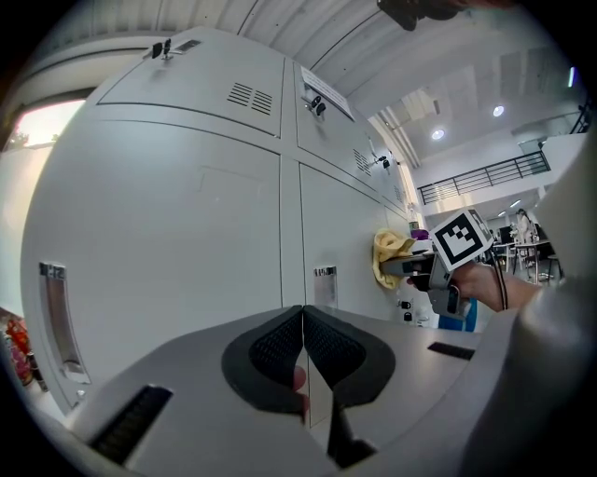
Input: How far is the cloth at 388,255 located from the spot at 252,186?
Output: About 9.7 inches.
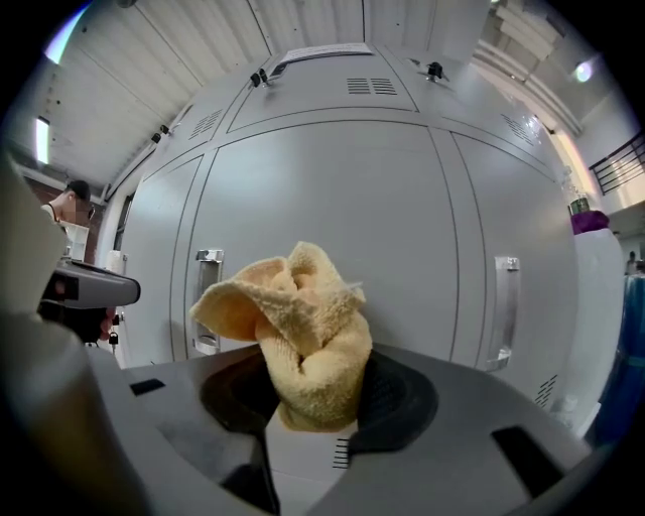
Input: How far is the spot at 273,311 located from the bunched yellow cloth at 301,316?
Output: About 0.5 inches.
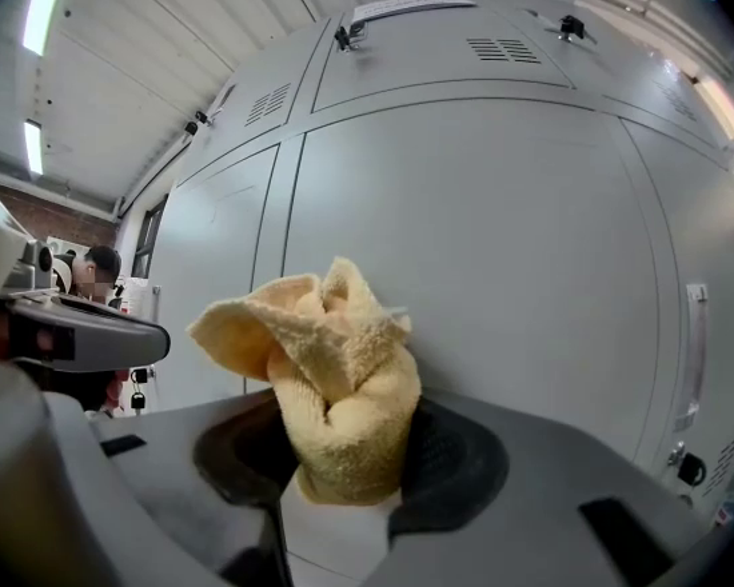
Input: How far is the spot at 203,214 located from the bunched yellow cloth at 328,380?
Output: About 9.8 inches.
